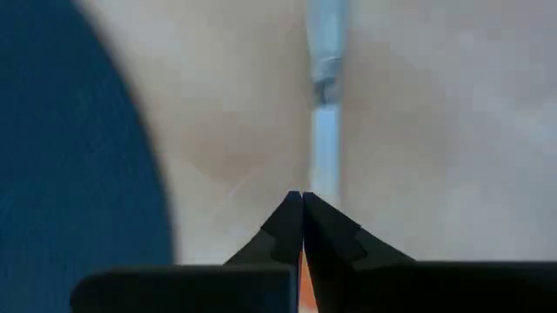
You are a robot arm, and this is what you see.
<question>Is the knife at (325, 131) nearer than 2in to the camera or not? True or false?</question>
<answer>False.</answer>
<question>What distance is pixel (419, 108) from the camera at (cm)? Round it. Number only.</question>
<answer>11</answer>
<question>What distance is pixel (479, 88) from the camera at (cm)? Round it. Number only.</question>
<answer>11</answer>
